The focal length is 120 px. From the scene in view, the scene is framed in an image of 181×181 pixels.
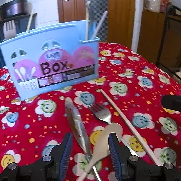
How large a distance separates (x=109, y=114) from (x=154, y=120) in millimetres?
80

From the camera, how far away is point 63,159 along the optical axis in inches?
2.89

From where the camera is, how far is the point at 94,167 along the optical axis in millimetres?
123

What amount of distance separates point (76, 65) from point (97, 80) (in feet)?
0.186

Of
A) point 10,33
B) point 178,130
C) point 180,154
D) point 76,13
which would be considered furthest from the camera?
point 76,13

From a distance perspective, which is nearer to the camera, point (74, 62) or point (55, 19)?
point (74, 62)

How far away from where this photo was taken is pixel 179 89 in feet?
0.787

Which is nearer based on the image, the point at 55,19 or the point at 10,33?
the point at 10,33

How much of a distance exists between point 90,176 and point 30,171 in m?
0.085

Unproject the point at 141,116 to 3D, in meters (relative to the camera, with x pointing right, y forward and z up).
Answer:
(0.087, 0.187, -0.043)

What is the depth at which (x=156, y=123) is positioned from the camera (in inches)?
6.77

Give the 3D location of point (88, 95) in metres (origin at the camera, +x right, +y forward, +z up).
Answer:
(-0.005, 0.230, -0.011)

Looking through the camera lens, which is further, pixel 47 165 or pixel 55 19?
pixel 55 19

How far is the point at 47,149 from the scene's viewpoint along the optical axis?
5.76 inches

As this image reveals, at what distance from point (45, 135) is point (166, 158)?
185 millimetres

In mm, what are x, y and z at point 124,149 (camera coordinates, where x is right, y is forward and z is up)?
(27, 84, -46)

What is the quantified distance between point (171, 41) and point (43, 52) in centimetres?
87.9

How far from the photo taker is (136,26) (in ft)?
4.013

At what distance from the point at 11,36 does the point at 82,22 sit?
155mm

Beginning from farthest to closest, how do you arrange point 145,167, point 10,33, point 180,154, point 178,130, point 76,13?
point 76,13
point 10,33
point 178,130
point 180,154
point 145,167

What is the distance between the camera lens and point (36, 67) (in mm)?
201

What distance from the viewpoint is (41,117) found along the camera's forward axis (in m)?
0.190

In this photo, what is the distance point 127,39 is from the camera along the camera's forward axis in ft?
4.417
